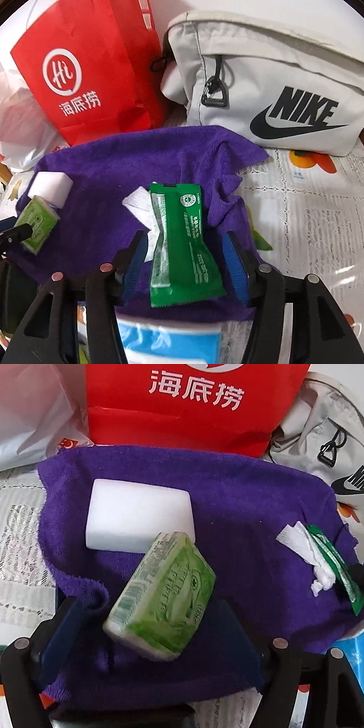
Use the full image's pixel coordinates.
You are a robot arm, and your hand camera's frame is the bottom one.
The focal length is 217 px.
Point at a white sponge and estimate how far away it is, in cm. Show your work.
Location: (137, 516)
Endpoints: (88, 513), (193, 523)
Size in the image = sqrt((193 - 88)^2 + (523 - 513)^2) = 105 px
Physical size: about 7.9 cm
Depth = focal length * physical size / size in the image = 217 * 7.9 / 105 = 16.3 cm
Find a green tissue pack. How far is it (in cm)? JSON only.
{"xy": [164, 598], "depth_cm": 11.9}
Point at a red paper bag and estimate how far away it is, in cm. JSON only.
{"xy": [204, 371], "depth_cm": 15.4}
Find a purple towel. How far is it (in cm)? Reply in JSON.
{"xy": [242, 508], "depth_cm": 22.1}
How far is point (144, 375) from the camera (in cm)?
16.3
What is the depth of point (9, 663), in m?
0.056
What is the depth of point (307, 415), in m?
0.199
